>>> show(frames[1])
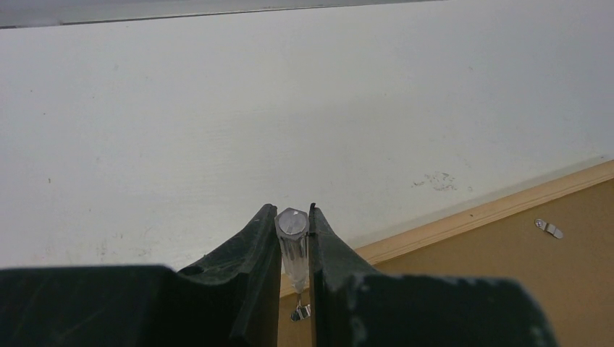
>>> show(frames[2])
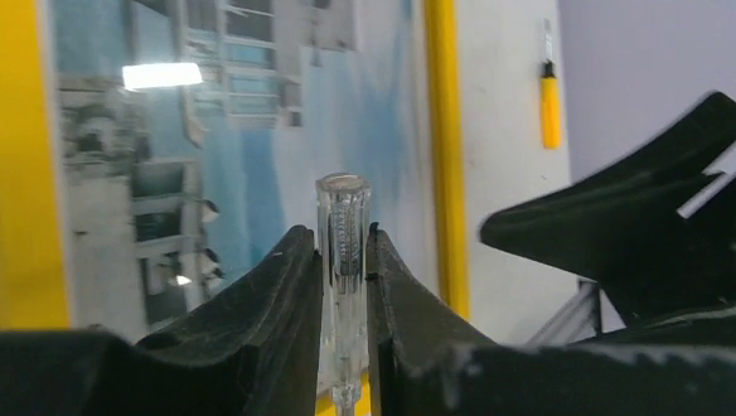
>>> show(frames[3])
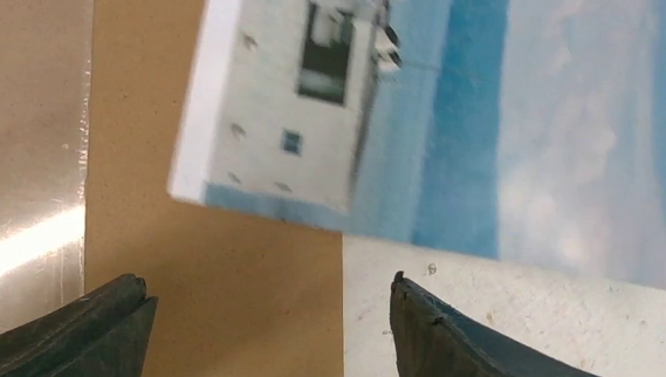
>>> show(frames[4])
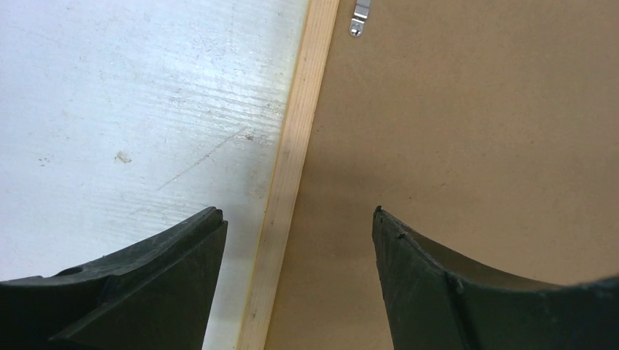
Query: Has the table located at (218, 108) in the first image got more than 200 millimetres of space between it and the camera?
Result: Yes
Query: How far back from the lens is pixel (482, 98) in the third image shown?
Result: 272 millimetres
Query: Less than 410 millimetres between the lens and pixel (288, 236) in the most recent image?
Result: Yes
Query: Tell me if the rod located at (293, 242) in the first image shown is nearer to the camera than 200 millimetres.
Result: Yes
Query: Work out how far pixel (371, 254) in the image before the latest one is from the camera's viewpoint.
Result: 238 millimetres
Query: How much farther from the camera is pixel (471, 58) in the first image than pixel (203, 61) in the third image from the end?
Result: 45 millimetres
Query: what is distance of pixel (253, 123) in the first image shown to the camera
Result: 282 millimetres
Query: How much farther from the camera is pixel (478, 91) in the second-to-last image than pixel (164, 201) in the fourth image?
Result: 91 millimetres
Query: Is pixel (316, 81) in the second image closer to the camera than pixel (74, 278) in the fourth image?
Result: No
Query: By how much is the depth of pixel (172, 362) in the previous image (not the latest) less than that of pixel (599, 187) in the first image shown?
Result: 87 millimetres
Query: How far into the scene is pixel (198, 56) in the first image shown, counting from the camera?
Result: 301 millimetres
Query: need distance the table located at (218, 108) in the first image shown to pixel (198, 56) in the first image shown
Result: 62 millimetres
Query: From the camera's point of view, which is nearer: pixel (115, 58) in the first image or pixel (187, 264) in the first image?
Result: Pixel (187, 264) in the first image
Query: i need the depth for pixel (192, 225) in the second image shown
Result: 277 millimetres
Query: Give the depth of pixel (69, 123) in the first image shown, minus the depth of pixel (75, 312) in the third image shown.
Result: 171 millimetres
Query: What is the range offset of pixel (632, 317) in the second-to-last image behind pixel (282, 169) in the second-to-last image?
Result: 79 millimetres
